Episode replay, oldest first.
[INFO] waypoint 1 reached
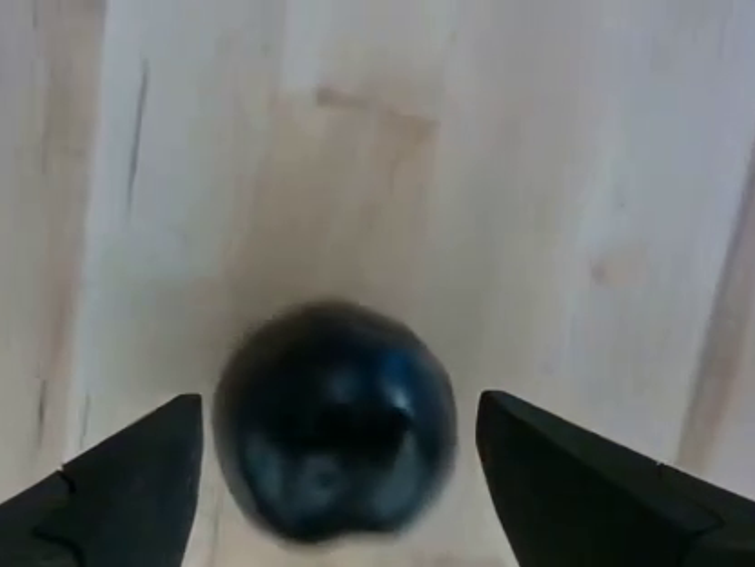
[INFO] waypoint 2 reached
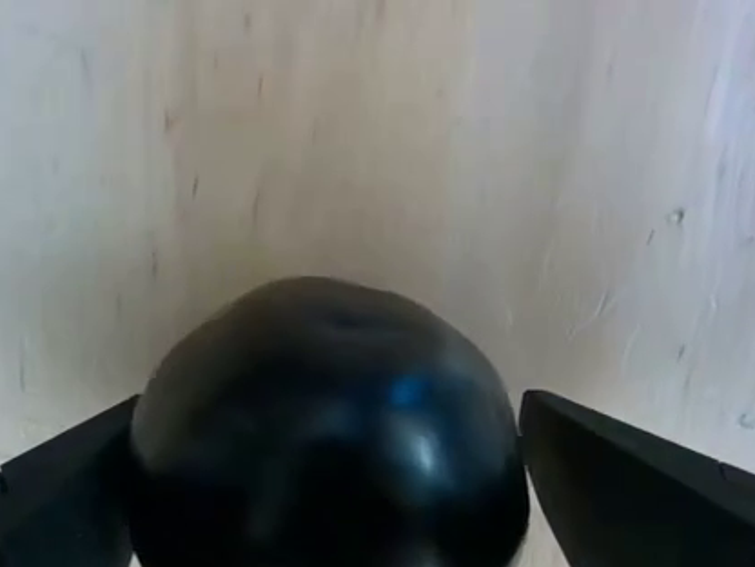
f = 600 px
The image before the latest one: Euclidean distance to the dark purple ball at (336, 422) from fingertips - 1.5cm.
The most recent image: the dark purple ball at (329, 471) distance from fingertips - 4.0cm.
